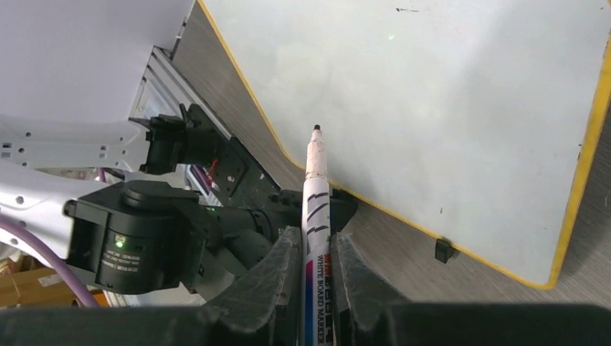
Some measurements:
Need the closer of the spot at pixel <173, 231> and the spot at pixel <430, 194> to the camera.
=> The spot at pixel <173, 231>, it seems.
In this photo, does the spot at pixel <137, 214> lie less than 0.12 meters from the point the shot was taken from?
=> no
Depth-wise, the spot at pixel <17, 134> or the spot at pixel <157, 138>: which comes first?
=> The spot at pixel <17, 134> is closer to the camera.
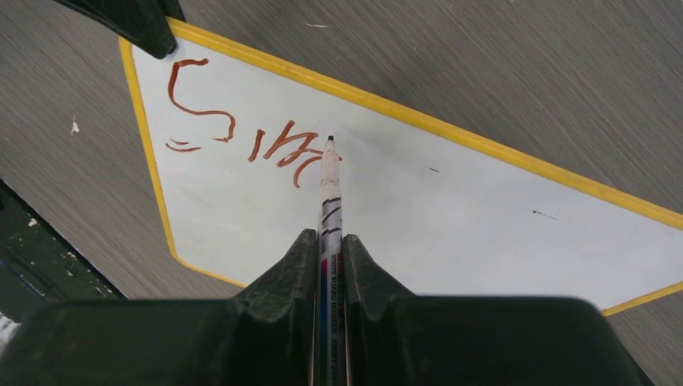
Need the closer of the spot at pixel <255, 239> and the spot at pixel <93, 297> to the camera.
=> The spot at pixel <255, 239>, it seems.
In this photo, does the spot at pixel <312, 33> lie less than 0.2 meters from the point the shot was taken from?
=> no
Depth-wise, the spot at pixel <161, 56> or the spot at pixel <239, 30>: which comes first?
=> The spot at pixel <161, 56> is closer to the camera.
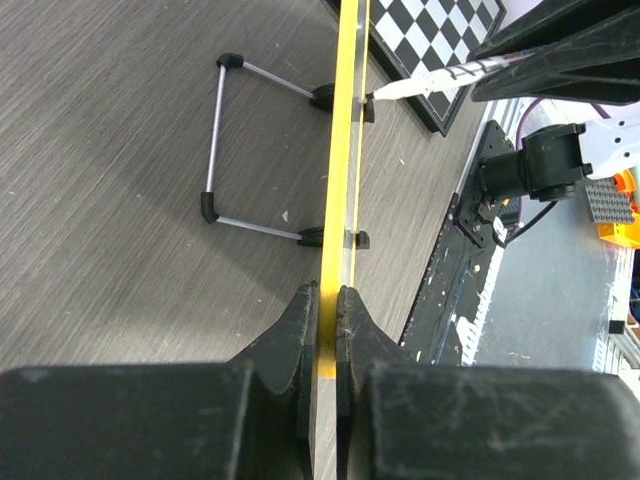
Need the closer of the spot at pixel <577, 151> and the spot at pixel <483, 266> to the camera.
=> The spot at pixel <577, 151>, it seems.
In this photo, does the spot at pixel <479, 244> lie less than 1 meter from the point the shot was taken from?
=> yes
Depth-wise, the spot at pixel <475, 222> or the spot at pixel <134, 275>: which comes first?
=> The spot at pixel <134, 275> is closer to the camera.
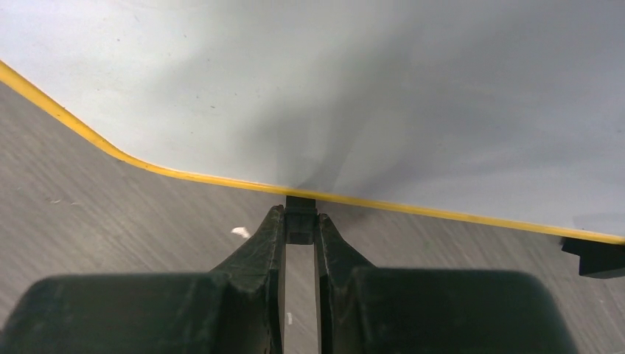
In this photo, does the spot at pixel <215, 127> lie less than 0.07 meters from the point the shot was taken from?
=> no
